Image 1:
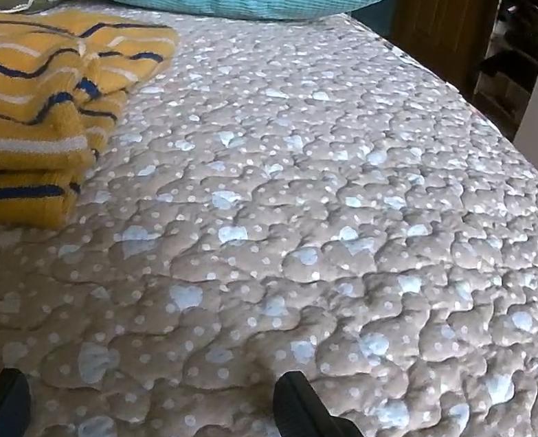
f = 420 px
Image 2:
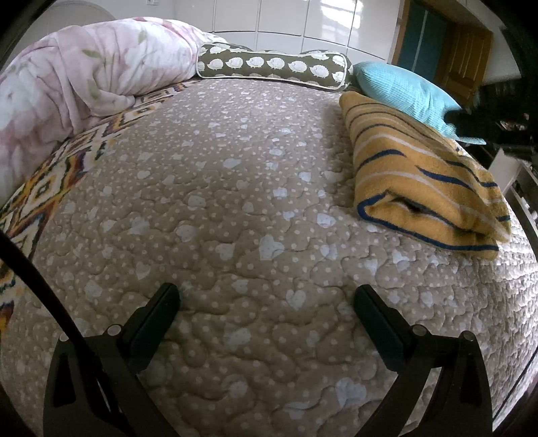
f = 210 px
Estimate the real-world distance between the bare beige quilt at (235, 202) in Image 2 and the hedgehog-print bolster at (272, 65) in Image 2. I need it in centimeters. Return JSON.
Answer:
{"result_cm": 44.6}
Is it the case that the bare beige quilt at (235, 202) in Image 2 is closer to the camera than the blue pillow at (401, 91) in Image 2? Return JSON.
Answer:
{"result": true}
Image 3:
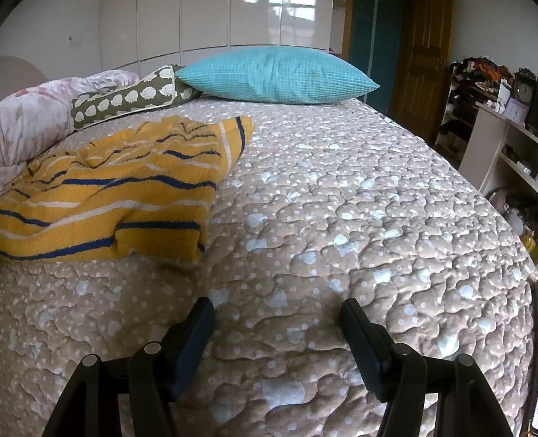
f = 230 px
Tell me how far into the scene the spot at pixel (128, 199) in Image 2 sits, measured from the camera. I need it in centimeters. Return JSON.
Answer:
{"result_cm": 14.1}
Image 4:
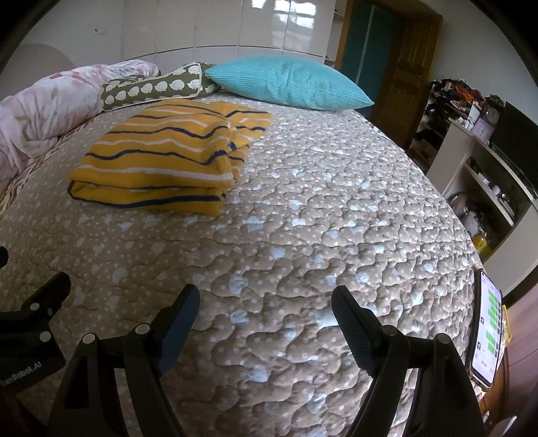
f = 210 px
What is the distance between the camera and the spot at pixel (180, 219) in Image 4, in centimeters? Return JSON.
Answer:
{"result_cm": 17.6}
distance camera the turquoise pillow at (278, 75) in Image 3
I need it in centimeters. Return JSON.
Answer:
{"result_cm": 42.2}
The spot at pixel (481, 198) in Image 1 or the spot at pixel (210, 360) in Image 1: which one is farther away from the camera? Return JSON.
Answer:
{"result": "spot at pixel (481, 198) in Image 1"}
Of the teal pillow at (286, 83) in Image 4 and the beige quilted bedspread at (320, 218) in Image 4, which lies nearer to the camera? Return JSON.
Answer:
{"result": "beige quilted bedspread"}
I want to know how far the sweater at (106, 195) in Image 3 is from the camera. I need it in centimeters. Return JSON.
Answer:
{"result_cm": 12.5}
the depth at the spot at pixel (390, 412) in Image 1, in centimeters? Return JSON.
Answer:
{"result_cm": 13.1}
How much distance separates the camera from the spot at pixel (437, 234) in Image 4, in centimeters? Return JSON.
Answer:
{"result_cm": 20.3}
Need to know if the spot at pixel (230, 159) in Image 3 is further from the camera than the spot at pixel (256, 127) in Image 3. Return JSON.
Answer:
{"result": false}
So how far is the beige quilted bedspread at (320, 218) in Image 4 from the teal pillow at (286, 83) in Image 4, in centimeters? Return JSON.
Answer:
{"result_cm": 41.3}
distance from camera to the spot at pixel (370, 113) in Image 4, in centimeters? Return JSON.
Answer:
{"result_cm": 257.9}
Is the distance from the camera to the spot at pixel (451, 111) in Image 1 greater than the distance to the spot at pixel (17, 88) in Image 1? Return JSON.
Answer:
{"result": true}
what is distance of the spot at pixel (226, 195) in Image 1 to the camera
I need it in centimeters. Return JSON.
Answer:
{"result_cm": 20.5}
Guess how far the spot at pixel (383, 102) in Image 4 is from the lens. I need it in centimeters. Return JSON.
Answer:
{"result_cm": 221.5}
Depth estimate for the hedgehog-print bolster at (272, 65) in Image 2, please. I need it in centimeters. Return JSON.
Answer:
{"result_cm": 39.4}
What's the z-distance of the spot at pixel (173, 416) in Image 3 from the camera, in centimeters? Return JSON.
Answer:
{"result_cm": 6.7}
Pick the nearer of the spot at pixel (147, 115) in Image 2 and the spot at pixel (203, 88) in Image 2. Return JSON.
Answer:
{"result": "spot at pixel (147, 115) in Image 2"}
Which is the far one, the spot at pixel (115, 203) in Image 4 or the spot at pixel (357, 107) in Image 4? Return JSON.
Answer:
{"result": "spot at pixel (357, 107) in Image 4"}
